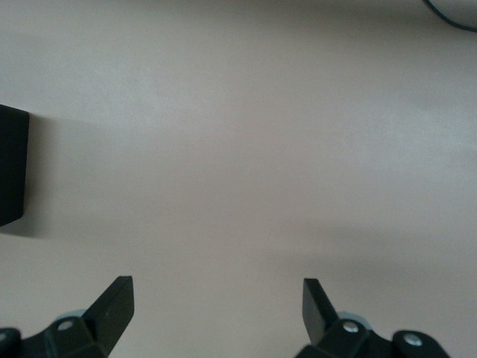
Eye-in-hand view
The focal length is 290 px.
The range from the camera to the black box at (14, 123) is 53.2cm.
